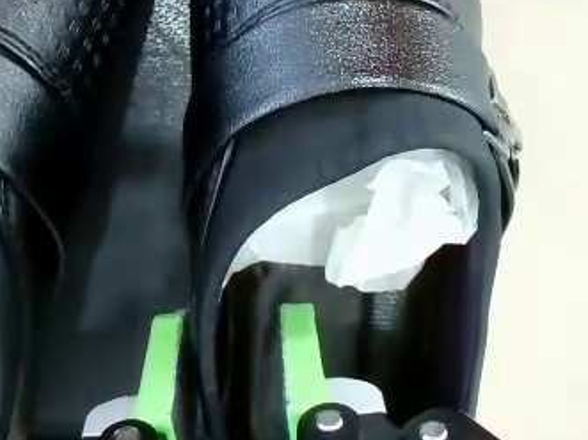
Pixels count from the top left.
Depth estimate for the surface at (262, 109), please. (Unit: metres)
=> 0.122 m
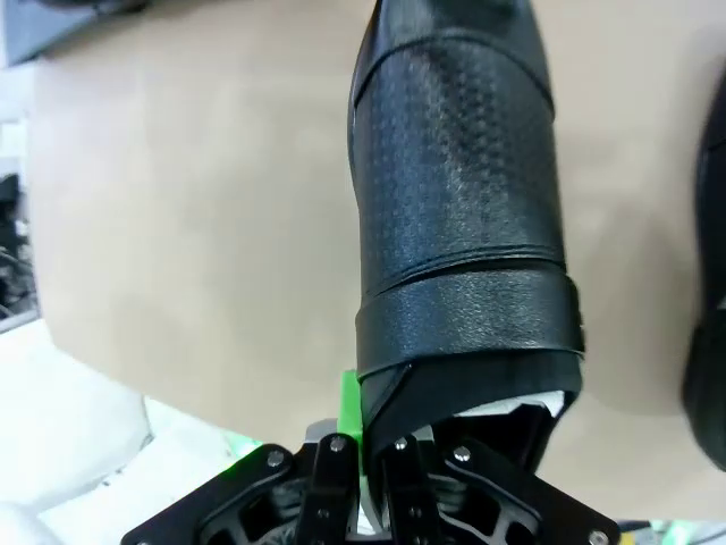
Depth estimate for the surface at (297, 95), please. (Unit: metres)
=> 0.268 m
